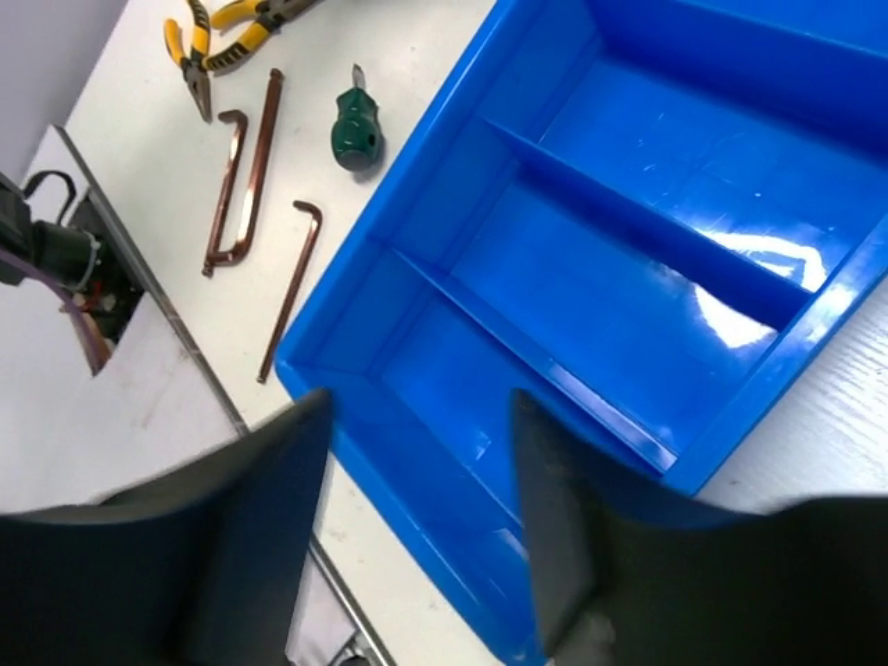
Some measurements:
If this were one lens of a stereo pair, which would show the smaller disparity between left and right images: the yellow-and-black pliers at pixel (192, 63) or the screwdriver at pixel (355, 138)? -> the yellow-and-black pliers
If the arm picks up objects in order from the right of the image to the left, which does it grab first, the yellow-and-black pliers at pixel (192, 63) or the screwdriver at pixel (355, 138)? -> the screwdriver
In standard pixel coordinates, does the yellow-and-black pliers at pixel (192, 63) have a larger x-coordinate than the screwdriver at pixel (355, 138)? -> no
Advising a photographer using on-camera flash on two matching objects: which risks being underexposed, the screwdriver at pixel (355, 138) or the yellow-and-black pliers at pixel (192, 63)? -> the yellow-and-black pliers
After turning this image 90 degrees to the left, is the blue tray at pixel (652, 131) in the bottom or top half? -> top
